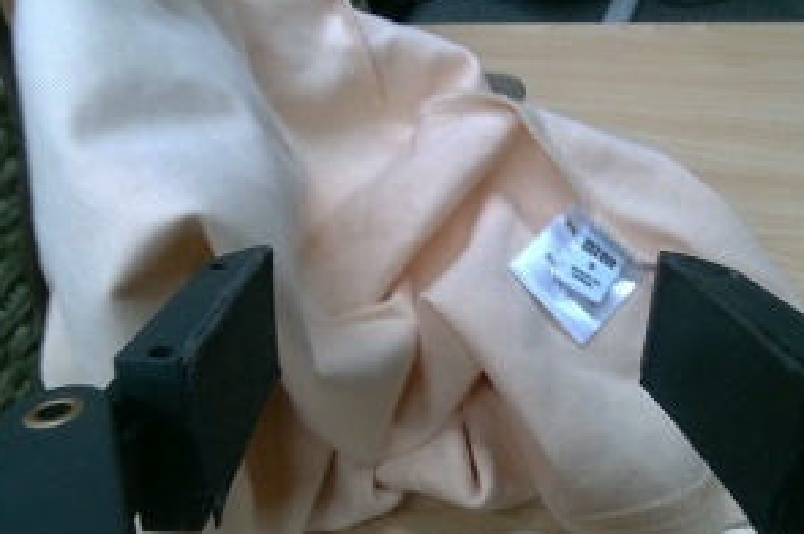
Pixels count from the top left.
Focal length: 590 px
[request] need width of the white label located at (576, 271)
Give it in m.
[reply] 0.030 m, roughly.
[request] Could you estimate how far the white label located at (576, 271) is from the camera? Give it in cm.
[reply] It's 17.1 cm away.
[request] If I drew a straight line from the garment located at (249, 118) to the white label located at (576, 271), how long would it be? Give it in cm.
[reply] Just about 9.9 cm.
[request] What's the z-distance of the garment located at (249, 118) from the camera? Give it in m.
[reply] Looks like 0.141 m.
